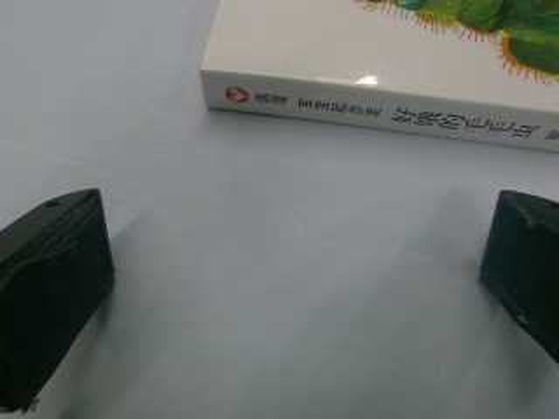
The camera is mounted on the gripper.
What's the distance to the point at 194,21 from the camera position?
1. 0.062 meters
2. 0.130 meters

2

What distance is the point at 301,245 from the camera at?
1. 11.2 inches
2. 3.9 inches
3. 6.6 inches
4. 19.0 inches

2

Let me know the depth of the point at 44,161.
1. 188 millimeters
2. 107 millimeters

2

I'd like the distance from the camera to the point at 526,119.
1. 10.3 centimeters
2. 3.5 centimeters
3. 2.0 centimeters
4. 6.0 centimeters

1

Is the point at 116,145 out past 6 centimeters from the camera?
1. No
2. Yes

2

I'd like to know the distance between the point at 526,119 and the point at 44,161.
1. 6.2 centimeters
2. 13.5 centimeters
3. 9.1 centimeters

2

